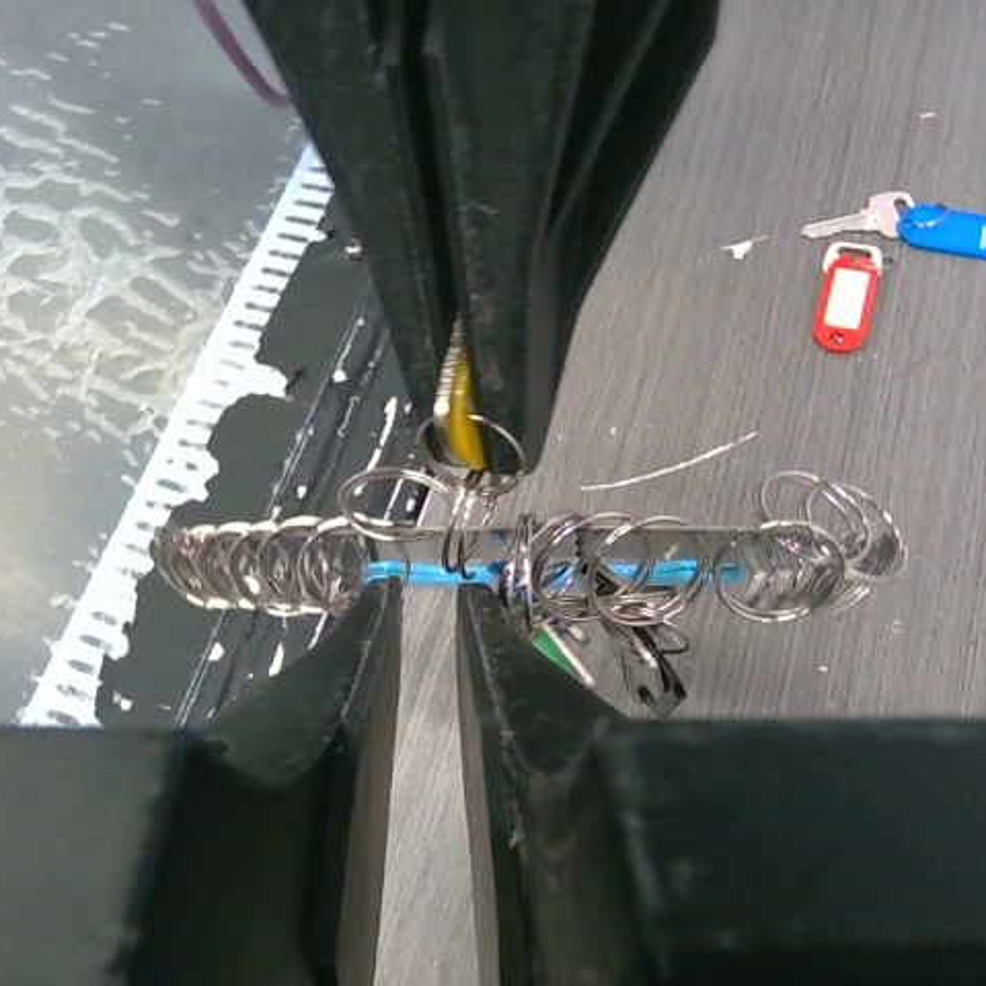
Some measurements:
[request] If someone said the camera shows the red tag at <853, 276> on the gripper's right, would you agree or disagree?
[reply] agree
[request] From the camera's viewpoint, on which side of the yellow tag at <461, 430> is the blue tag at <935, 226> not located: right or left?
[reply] left
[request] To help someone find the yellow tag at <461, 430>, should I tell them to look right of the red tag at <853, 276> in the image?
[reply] no
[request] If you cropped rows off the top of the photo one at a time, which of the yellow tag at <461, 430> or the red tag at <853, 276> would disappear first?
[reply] the red tag
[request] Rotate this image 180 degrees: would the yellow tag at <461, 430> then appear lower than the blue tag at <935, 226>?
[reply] no
